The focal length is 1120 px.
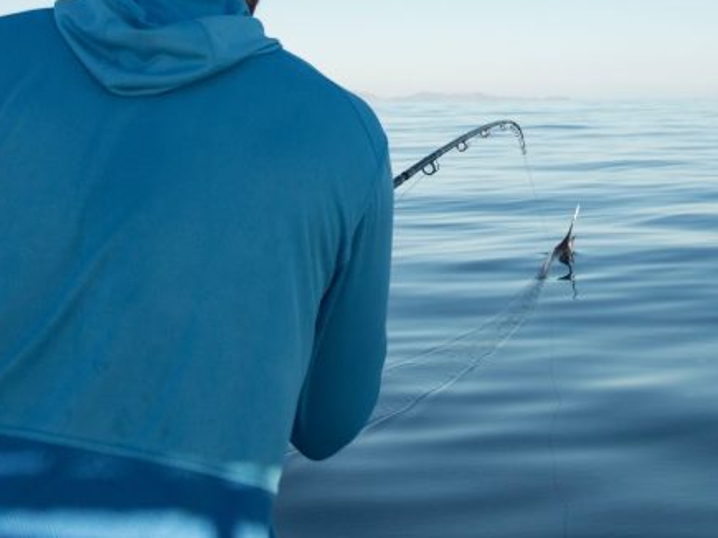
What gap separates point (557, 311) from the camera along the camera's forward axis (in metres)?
9.48

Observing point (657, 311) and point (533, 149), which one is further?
point (533, 149)

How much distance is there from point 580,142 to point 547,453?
29.2 metres

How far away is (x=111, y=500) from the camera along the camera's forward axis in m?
1.47

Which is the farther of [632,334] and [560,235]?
[560,235]

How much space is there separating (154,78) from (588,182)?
20164 millimetres

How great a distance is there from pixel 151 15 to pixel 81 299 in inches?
15.7

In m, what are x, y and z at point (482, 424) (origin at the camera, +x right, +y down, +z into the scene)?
(0.72, 0.90, 6.48)

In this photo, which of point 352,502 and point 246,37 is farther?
point 352,502

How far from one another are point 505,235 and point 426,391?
763cm

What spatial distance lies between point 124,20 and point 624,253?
440 inches

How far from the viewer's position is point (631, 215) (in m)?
15.5

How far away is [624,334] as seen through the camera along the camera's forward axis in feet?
27.5

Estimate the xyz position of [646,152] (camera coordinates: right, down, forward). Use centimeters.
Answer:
(750, -303, 2846)

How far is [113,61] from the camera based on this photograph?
4.84ft

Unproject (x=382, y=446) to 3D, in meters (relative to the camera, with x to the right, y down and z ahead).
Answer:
(0.14, 0.96, 6.21)

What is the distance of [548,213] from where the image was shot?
1654 centimetres

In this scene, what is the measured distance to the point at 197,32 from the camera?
4.87ft

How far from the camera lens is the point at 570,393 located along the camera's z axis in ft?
22.6

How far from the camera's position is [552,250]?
12.8 metres

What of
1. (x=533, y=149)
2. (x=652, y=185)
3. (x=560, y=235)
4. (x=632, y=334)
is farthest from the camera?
(x=533, y=149)

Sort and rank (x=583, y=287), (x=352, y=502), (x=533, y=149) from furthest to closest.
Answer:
(x=533, y=149)
(x=583, y=287)
(x=352, y=502)

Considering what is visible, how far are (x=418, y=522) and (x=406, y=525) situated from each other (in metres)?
0.06
